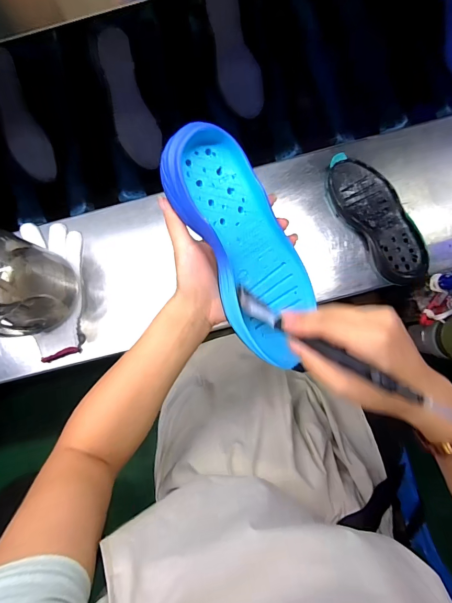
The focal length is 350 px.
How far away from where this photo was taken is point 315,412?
45.7 cm

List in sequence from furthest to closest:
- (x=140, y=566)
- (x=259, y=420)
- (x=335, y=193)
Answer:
(x=335, y=193), (x=259, y=420), (x=140, y=566)

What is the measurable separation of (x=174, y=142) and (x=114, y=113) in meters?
0.38

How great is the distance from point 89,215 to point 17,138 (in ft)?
0.61

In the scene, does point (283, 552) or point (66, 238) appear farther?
point (66, 238)

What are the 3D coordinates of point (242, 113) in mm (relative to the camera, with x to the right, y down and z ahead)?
(29, -327, 611)

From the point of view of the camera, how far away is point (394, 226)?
52.3 cm

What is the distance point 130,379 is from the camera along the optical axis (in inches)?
12.94

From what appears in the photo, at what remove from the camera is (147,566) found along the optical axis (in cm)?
20.9

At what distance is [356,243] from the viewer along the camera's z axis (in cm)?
54.0

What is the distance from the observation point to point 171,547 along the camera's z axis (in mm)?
224

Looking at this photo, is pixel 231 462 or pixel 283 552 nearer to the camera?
pixel 283 552

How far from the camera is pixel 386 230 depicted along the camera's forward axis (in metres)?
0.52

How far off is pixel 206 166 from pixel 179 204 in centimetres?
4.4

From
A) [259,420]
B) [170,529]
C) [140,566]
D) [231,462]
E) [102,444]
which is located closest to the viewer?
[140,566]

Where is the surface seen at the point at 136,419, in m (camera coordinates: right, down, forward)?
(-0.085, 0.113, 0.335)

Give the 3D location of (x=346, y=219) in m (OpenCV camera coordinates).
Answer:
(0.184, -0.125, 0.534)

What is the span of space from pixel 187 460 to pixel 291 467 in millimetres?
123

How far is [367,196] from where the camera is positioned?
1.755 ft

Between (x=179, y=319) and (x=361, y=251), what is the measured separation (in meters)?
0.34

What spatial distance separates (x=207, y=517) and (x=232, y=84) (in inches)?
24.70

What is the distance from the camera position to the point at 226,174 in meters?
0.32

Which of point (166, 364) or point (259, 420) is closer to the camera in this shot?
point (166, 364)
